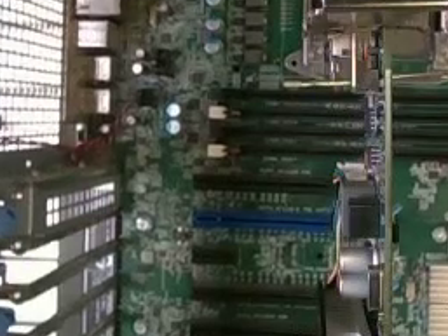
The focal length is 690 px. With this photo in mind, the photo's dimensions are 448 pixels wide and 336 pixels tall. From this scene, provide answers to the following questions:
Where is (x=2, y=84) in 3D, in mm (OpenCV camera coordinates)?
(-89, -35, 288)

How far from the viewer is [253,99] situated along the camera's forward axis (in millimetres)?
377

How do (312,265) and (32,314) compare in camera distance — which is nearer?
(32,314)

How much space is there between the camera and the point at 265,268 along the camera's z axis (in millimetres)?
386

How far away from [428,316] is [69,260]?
190mm

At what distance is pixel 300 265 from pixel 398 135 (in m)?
0.090

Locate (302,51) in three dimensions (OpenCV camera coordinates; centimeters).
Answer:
(4.3, -6.4, 36.8)

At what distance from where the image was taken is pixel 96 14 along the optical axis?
360mm

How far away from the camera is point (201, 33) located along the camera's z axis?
0.382 meters

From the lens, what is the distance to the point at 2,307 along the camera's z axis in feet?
0.945

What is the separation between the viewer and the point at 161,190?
0.395 m

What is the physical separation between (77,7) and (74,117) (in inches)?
2.26

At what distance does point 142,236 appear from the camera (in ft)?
1.311

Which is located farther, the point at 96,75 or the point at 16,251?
the point at 96,75

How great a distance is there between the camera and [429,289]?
365 millimetres

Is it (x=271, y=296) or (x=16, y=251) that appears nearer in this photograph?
(x=16, y=251)

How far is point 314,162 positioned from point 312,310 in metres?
0.082
